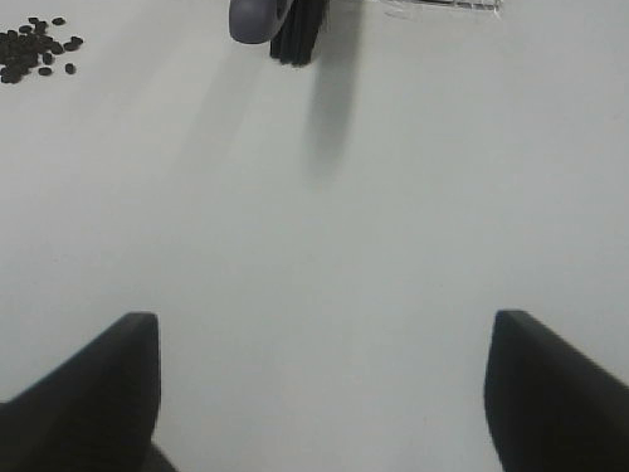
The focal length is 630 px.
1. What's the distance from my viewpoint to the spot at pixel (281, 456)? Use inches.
Roughly 13.1 inches from the viewpoint.
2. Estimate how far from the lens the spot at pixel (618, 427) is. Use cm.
It's 8.5 centimeters away.
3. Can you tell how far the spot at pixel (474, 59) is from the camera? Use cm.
Approximately 50.7 centimeters.
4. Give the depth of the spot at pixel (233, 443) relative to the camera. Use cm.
It's about 33.7 centimeters away.
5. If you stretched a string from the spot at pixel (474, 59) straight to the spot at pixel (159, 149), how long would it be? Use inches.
Roughly 10.3 inches in a straight line.
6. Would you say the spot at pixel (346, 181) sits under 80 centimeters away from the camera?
yep
